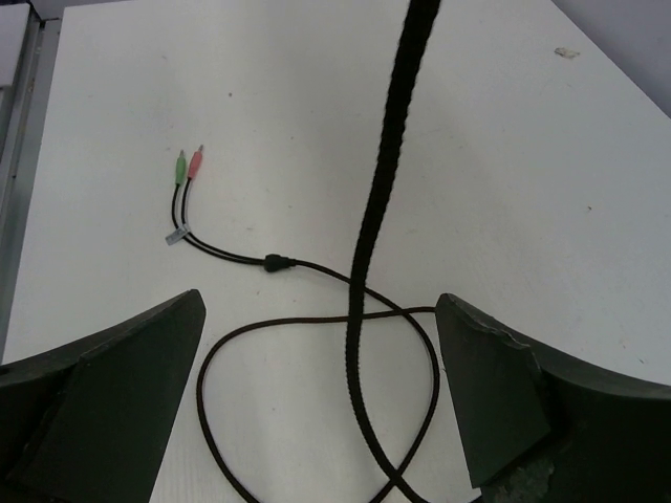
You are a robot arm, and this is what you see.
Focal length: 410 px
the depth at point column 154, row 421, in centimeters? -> 10.6cm
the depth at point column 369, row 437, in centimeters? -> 28.8cm
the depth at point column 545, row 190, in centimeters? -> 41.0cm
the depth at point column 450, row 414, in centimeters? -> 29.7cm
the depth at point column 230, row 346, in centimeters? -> 32.2cm
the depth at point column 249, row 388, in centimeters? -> 30.5cm
